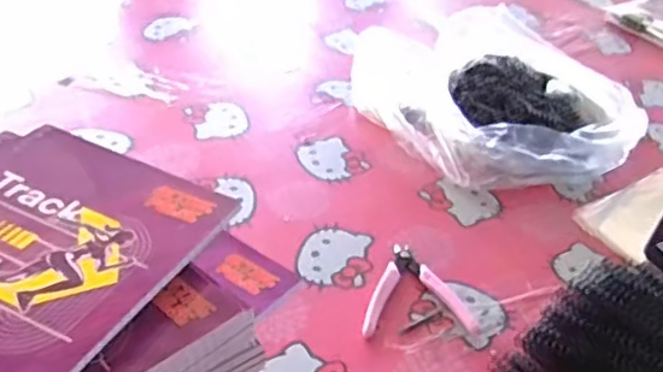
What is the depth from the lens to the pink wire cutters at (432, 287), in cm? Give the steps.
Edge pixels: (361, 329), (480, 329)
Real size parallel to the image plane ~ 11.0 cm
Size in pixels = 480 - 361 = 119 px
Focal length ~ 690 px
Depth = focal length * real size / size in pixels = 690 * 11.0 / 119 = 63.8 cm
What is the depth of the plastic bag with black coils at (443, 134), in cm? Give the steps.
Edge pixels: (371, 27), (598, 180)
Real size parallel to the image plane ~ 34.7 cm
Size in pixels = sqrt((598 - 371)**2 + (180 - 27)**2) = 274 px
Depth = focal length * real size / size in pixels = 690 * 34.7 / 274 = 87.4 cm
